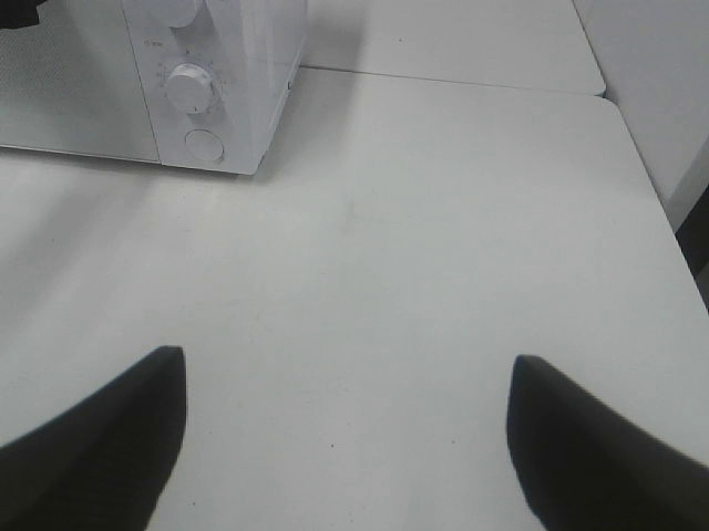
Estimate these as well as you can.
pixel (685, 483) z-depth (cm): 7.4
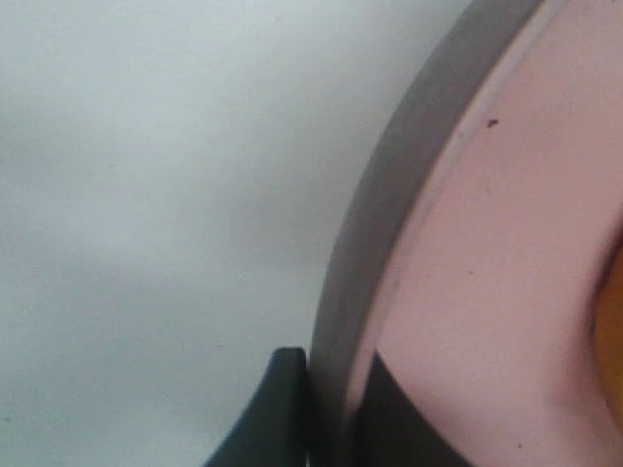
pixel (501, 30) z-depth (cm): 8.0
